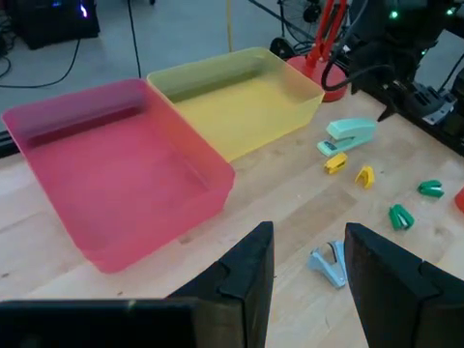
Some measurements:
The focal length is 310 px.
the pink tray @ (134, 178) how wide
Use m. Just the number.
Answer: 0.196
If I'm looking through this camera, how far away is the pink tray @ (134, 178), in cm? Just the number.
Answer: 43.9
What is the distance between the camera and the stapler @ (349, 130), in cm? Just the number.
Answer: 53.3
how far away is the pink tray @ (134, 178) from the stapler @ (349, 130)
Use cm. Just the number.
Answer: 34.6
